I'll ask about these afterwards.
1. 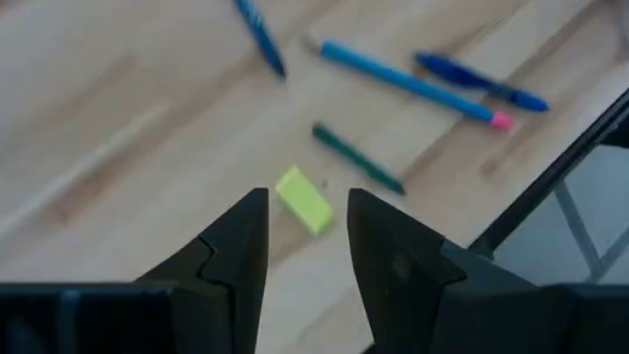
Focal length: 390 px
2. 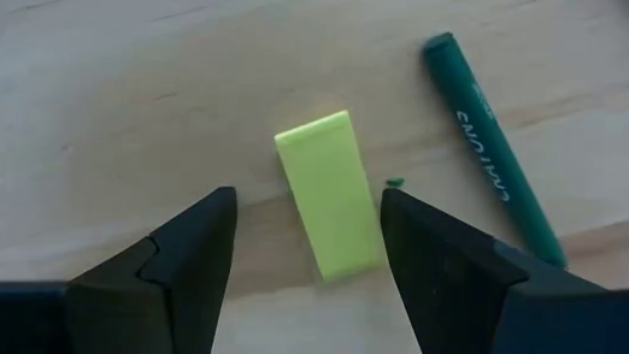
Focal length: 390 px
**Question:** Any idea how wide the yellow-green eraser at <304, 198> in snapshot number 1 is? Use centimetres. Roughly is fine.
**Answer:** In reality, the yellow-green eraser at <304, 198> in snapshot number 1 is 2cm wide.

